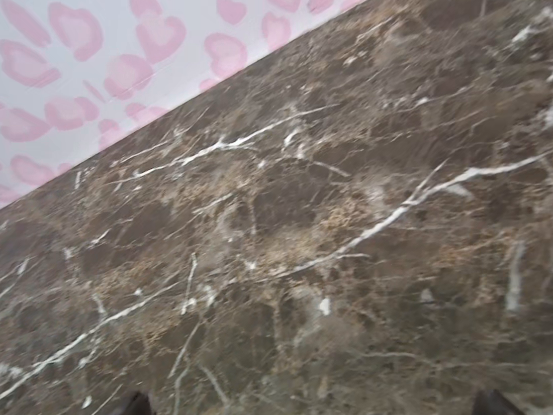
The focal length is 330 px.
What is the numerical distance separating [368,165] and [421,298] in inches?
4.54

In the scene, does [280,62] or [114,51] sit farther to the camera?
[114,51]

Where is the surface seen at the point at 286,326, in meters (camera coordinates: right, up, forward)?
(0.008, -0.080, 0.236)

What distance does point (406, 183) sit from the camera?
249 mm

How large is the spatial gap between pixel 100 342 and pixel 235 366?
15.3 cm

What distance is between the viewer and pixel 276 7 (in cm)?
45.2

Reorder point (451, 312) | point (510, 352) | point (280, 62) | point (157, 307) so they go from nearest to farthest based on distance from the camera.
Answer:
point (510, 352) → point (451, 312) → point (157, 307) → point (280, 62)

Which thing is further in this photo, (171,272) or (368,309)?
(171,272)

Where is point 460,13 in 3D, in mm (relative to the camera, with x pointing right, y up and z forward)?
(182, 179, 319)

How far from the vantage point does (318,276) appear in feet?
0.803

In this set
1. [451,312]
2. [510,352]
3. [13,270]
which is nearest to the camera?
[510,352]

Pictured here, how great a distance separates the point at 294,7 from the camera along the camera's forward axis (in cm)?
45.3

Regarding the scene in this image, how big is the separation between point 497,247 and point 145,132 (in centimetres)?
46.2

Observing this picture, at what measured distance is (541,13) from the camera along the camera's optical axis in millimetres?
271

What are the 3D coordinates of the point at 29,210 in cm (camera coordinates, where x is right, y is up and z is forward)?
(-37.0, -0.6, 54.8)

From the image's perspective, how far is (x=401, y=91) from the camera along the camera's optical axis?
0.993 feet

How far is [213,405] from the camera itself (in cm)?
23.3

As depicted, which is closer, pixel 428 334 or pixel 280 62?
pixel 428 334

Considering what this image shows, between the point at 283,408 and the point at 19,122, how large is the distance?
0.557 metres

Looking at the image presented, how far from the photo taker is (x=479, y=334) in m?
0.176

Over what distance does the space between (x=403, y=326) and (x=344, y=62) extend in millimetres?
274

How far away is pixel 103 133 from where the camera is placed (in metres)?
0.562

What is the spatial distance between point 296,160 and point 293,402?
194 millimetres
